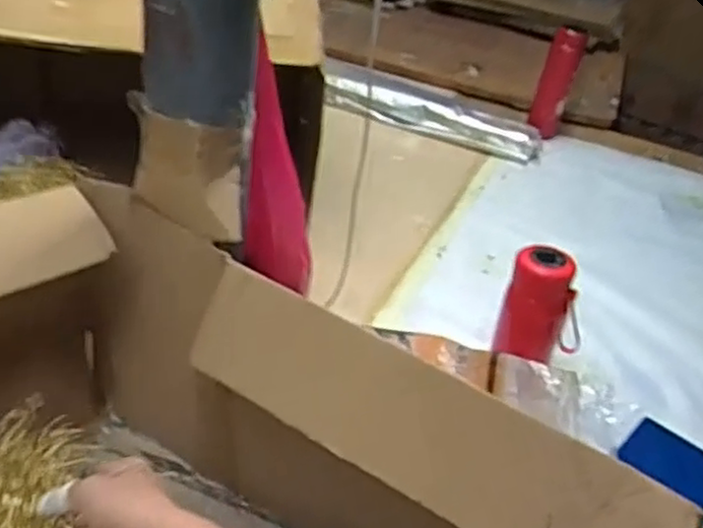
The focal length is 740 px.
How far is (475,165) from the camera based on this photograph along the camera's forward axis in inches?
57.60

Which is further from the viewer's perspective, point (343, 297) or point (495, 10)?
point (495, 10)

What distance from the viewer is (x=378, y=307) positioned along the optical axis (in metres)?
1.03

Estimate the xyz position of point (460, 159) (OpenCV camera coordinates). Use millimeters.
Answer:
(220, -212, 1488)

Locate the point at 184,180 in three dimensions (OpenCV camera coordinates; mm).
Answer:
(-134, -67, 591)

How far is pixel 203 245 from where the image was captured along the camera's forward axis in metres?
0.59

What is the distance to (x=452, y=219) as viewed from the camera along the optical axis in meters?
1.25

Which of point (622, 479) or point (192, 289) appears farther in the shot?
point (192, 289)

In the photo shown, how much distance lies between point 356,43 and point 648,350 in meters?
1.21

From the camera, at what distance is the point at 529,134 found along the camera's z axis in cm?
151.8

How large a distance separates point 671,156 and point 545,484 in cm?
142.1

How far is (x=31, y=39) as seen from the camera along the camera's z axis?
0.83 metres

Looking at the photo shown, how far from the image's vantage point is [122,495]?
1.591 feet

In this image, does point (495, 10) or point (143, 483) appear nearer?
point (143, 483)

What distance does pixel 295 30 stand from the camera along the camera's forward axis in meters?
0.94

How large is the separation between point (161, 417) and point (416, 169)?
0.82 meters

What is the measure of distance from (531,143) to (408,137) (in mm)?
253

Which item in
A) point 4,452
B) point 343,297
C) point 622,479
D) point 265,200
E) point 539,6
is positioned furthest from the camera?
point 539,6

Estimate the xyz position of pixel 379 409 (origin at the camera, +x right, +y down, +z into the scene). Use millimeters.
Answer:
(20, 103, 523)

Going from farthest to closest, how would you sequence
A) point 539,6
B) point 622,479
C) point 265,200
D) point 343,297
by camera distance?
point 539,6 → point 343,297 → point 265,200 → point 622,479

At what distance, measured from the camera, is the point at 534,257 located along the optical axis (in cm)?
82.8

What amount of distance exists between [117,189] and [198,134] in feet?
0.38

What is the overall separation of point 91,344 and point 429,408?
410 mm
